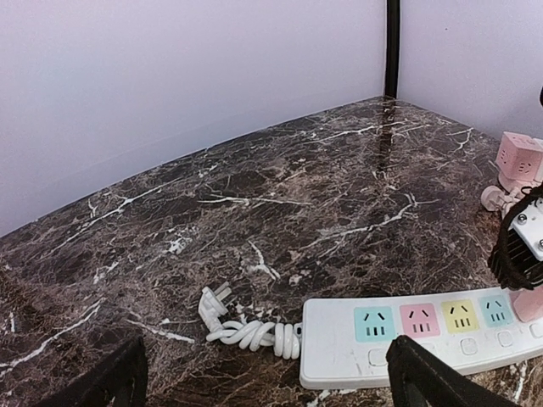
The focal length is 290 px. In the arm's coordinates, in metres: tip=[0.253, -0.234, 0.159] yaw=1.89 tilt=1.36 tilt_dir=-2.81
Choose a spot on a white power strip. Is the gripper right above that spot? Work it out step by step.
White power strip: at (472, 330)
Where the gripper would land: below the image
Gap right in the image ~ 0.169 m
Gap up in the image ~ 0.048 m
Image right, in the arm's axes = (cos(yaw), sin(yaw)) = (cos(1.89), sin(1.89)) = (-0.314, 0.949)
Image up, in the arm's axes = (-sin(yaw), cos(yaw)) = (-0.949, -0.314)
Move = gap right * image right + gap up * image up = 0.169 * (-0.314, 0.949) + 0.048 * (-0.949, -0.314) = (-0.099, 0.145) m
New position = tip + move = (0.253, -0.234) + (-0.099, 0.145) = (0.154, -0.089) m
Length of the move = sqrt((-0.099)**2 + 0.145**2) = 0.176 m
Lined up (within 0.02 m)? 0.176 >= 0.02, so no
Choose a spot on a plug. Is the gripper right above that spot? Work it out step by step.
Plug: at (212, 309)
Where the gripper would land: below the image
Gap right in the image ~ -0.063 m
Gap up in the image ~ 0.109 m
Image right, in the arm's axes = (cos(yaw), sin(yaw)) = (cos(1.89), sin(1.89)) = (-0.314, 0.949)
Image up, in the arm's axes = (-sin(yaw), cos(yaw)) = (-0.949, -0.314)
Move = gap right * image right + gap up * image up = -0.063 * (-0.314, 0.949) + 0.109 * (-0.949, -0.314) = (-0.084, -0.094) m
New position = tip + move = (0.253, -0.234) + (-0.084, -0.094) = (0.169, -0.328) m
Length of the move = sqrt((-0.084)**2 + (-0.094)**2) = 0.126 m
Lined up (within 0.02 m)? 0.126 >= 0.02, so no
